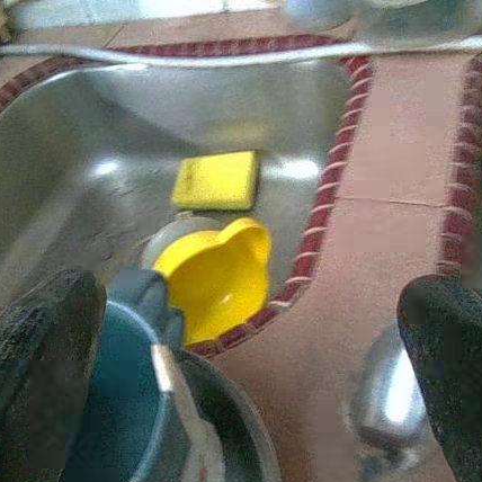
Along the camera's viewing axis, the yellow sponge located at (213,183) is 0.52 m out.
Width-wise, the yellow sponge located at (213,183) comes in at 0.09 m.
